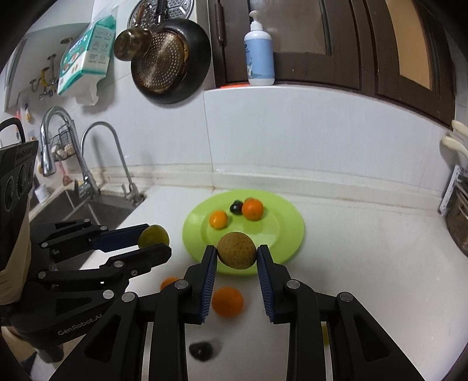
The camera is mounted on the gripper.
Q: What would you say the width of the tan round fruit at (237, 250) is?
A: 2.5 cm
Q: What is the direct line distance between the sink at (96, 209) and the dark fruit at (201, 350)?
A: 54.5 cm
Q: Can you tell how far the sink at (96, 209) is from the camera?
A: 46.2 cm
